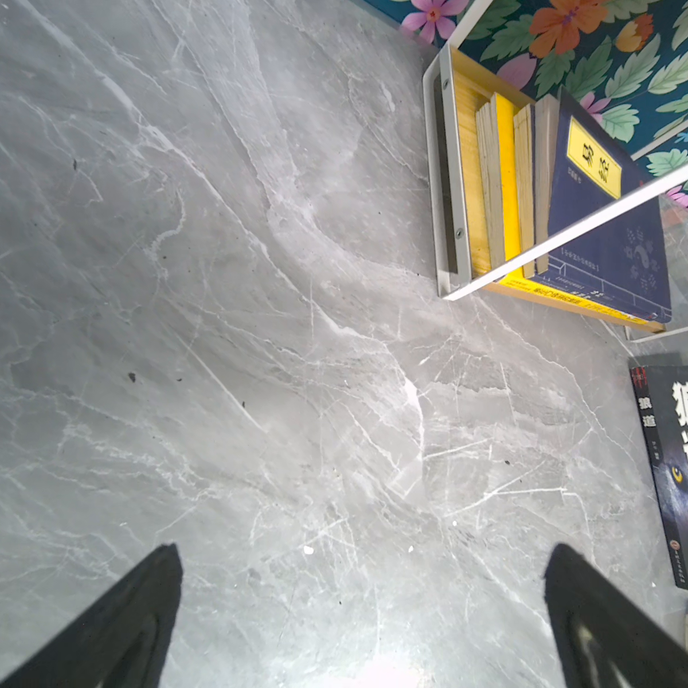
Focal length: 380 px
To aim at the yellow title label @ (589, 156), where should the TCP go, across and up or down (cm)? Answer in JSON. Count right and down as positive. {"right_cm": 18, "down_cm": -8}
Along the gripper's forward direction, how far do the fingertips have left to the yellow title label @ (589, 156) (cm)? Answer in JSON. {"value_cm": 27}
